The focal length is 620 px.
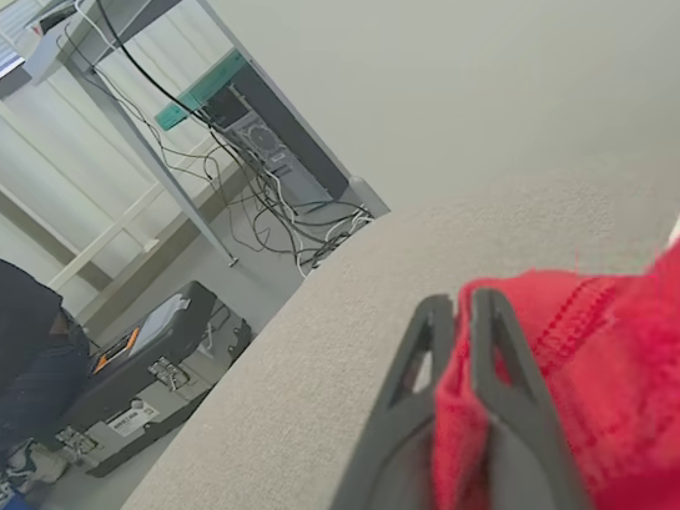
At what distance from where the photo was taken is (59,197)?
7.762 feet

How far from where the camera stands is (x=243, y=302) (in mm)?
1689

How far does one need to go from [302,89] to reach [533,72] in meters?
0.405

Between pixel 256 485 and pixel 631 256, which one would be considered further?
pixel 256 485

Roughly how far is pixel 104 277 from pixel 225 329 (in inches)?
44.53

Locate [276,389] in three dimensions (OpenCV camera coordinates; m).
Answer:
(-0.045, 0.098, 0.473)

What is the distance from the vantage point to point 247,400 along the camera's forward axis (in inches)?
19.29

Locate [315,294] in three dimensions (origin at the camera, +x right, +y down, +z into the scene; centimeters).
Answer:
(-2.2, 3.7, 58.4)

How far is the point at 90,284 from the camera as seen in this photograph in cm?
237.6

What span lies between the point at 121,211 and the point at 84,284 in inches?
11.37

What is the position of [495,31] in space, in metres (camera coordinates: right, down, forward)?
(0.180, -0.262, 0.685)

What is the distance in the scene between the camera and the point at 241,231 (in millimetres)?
1977

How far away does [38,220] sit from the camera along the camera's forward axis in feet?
7.710

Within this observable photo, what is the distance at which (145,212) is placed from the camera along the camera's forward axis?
2.387 m

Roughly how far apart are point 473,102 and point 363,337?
459mm

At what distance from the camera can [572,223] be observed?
1.267ft

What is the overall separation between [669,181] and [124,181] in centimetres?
232.0

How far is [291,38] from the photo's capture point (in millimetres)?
906

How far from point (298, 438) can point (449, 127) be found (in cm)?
57.2
